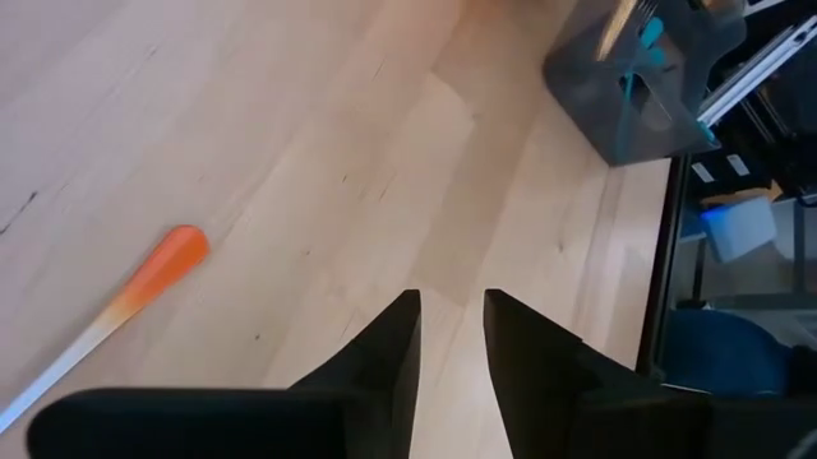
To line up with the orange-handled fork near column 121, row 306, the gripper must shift left.
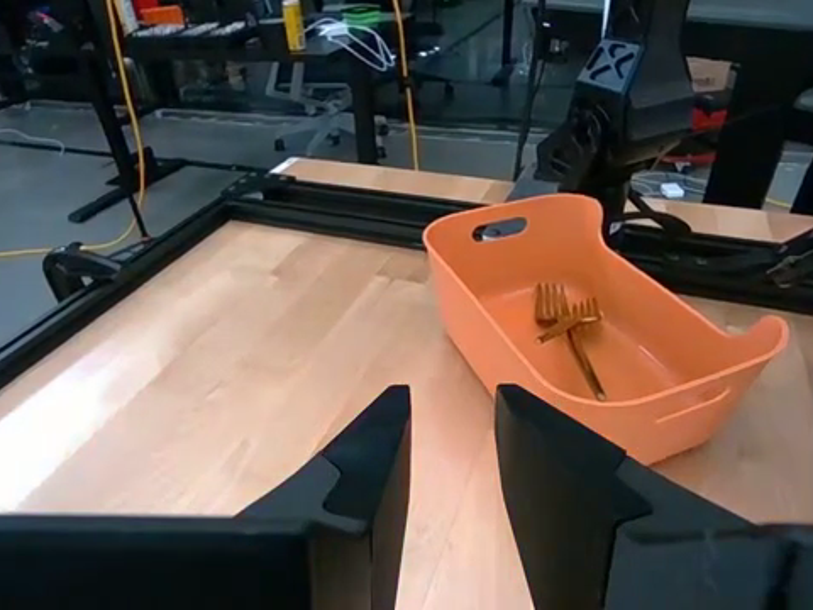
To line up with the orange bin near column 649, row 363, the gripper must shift right.
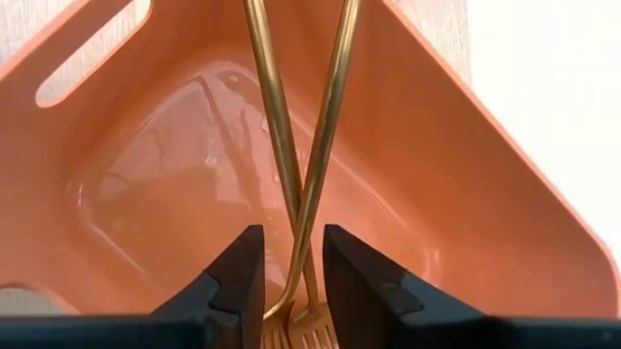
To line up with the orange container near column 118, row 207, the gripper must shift left.
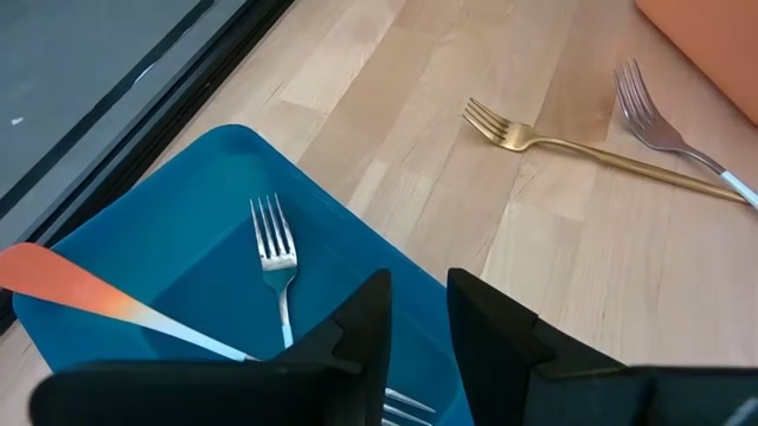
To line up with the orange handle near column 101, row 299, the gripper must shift left.
